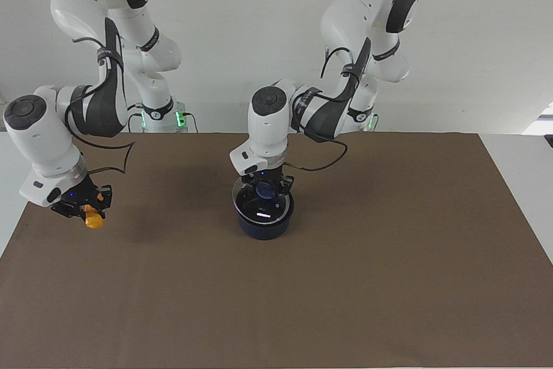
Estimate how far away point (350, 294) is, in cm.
88.3
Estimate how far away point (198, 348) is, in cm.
80.1
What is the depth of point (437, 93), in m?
1.900
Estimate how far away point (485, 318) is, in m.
0.853
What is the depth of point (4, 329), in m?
0.820
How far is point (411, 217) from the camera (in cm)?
102.5
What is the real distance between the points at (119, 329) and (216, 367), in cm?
26.0
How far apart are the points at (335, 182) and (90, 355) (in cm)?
85.7
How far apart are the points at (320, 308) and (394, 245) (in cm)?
30.2
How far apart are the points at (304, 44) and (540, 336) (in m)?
1.439
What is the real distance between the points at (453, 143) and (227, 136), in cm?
84.1
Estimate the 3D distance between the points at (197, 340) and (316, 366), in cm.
29.2
